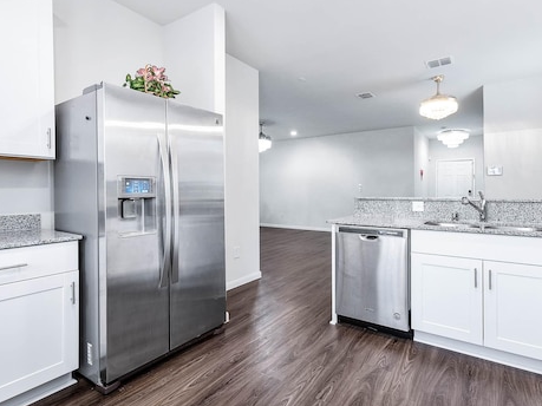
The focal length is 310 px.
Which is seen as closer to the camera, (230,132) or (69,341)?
(69,341)

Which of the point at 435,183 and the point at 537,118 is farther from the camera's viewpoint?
the point at 435,183

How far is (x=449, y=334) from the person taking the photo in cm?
216

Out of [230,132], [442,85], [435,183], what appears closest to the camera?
[230,132]

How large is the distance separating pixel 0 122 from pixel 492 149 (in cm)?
540

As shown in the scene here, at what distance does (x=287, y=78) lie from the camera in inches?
169

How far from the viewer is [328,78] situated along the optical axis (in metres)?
4.24

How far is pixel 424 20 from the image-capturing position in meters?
2.72

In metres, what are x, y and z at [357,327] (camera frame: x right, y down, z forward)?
(0.75, 1.07, 2.64)

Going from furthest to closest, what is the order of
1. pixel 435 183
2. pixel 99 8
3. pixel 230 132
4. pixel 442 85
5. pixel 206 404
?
pixel 435 183 → pixel 442 85 → pixel 230 132 → pixel 99 8 → pixel 206 404

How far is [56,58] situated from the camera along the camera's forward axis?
2.36 m

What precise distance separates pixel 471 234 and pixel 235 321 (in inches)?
80.8

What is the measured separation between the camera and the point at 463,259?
6.81 feet

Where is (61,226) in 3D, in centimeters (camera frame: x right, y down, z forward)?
(-139, 15, 223)

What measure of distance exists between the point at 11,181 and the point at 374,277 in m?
2.65

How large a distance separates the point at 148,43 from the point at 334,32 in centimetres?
177

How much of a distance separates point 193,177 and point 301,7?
172cm

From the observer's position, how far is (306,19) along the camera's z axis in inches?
111

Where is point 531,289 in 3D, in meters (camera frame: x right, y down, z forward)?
(1.65, 0.55, 1.84)

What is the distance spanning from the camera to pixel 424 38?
3.04 metres

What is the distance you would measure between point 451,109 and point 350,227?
90.4 inches

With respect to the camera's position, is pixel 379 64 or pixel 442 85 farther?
pixel 442 85

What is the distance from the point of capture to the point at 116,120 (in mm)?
1921
